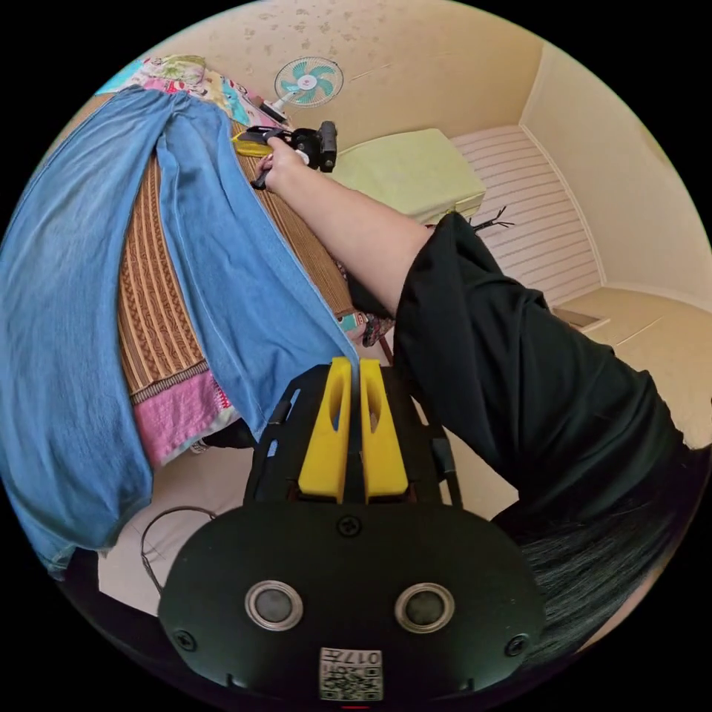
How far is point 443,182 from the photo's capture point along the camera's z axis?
125.2 centimetres

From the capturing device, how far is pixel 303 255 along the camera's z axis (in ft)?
1.62

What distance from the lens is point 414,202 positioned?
1.37 m

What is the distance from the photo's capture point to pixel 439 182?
125.9 centimetres

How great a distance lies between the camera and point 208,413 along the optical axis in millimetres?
213

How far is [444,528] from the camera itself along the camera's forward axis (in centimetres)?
4.5

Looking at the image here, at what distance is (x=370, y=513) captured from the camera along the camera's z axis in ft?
0.17

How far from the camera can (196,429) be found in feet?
0.65
